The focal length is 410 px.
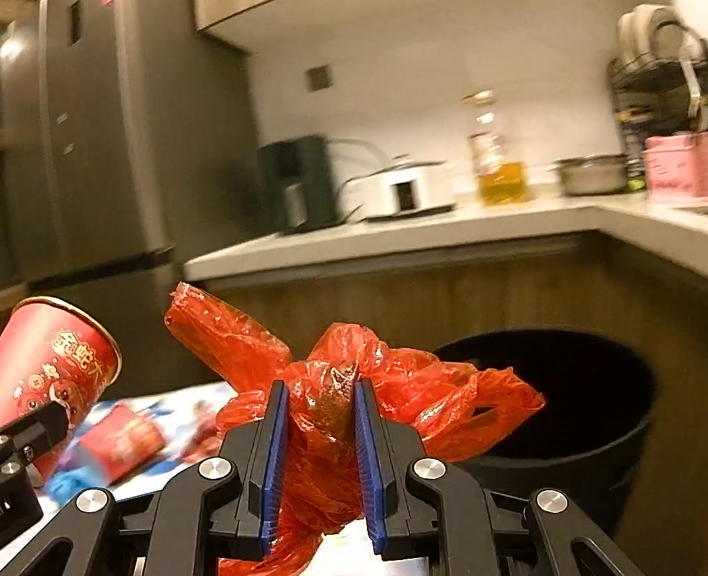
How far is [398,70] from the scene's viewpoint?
4.169 ft

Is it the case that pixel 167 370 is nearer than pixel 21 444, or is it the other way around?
pixel 21 444

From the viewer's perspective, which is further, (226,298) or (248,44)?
(248,44)

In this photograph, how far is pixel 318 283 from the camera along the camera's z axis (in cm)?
93.4

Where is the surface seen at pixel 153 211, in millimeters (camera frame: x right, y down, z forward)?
(-486, -189, 890)

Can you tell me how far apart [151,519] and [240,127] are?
1444 millimetres

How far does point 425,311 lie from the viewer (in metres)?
0.883

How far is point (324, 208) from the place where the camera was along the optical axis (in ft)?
4.032

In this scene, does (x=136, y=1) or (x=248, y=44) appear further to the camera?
(x=248, y=44)

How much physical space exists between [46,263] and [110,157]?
46.7 centimetres

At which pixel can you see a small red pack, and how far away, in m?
(123, 442), 0.329 m

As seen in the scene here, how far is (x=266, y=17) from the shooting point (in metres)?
1.078

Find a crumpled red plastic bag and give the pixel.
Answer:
(346,365)

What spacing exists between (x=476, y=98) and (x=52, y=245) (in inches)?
52.76

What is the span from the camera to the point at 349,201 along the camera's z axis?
1.363 m

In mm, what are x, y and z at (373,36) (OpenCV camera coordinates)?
(86, -902, 1257)

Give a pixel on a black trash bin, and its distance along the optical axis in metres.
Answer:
(558, 395), 0.382 metres

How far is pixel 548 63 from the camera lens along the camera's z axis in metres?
1.127

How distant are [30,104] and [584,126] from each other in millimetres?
1839

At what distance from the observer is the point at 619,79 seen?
1.014m
